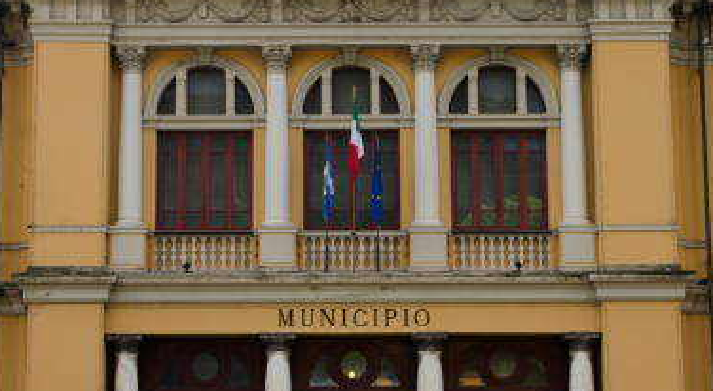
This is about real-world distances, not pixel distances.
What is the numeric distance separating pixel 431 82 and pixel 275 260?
4255mm

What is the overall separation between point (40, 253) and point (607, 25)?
10771 millimetres

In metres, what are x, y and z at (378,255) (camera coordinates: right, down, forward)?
(0.39, 1.06, 21.66)

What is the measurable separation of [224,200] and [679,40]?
30.1 feet

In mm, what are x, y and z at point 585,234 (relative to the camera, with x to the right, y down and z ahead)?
(4024, 685, 21550)

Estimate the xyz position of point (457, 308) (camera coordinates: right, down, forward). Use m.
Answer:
(1.77, 1.97, 21.36)

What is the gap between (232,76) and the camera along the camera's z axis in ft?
73.4

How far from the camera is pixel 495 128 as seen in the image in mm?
22350

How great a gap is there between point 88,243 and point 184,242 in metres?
1.70

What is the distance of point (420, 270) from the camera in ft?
70.2

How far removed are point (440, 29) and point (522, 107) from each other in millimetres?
2052

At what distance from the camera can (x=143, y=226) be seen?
21513 mm

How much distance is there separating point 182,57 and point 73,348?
18.3 ft

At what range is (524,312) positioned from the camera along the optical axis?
70.2 feet

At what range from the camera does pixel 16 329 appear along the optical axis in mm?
22264

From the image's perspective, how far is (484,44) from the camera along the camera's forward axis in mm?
22176

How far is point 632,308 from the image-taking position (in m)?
21.1

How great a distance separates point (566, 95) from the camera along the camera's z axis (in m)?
22.0
